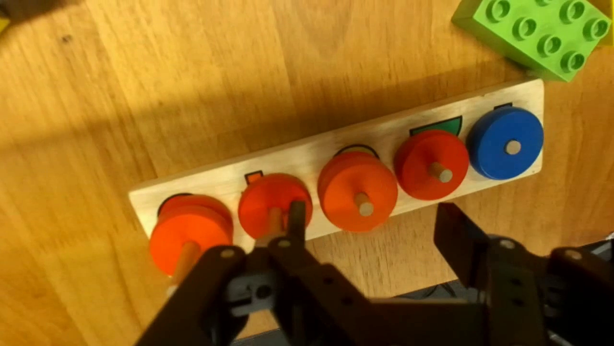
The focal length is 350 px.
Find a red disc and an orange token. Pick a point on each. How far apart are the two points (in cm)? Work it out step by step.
Red disc: at (259, 202), depth ~ 16.6 cm
Orange token: at (357, 185), depth ~ 15.8 cm
Difference in the image plane ~ 4.6 cm
Depth difference = 16.6 - 15.8 = 0.8 cm
Straight-line distance = sqrt(difference in the image plane**2 + depth difference**2) = sqrt(4.6**2 + 0.8**2) = 4.7 cm
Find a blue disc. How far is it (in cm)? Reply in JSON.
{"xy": [505, 148], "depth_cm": 16.7}
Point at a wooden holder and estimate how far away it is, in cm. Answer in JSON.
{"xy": [307, 157], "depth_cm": 17.1}
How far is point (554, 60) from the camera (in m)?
0.16
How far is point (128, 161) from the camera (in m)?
0.17
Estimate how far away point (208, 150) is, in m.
0.18
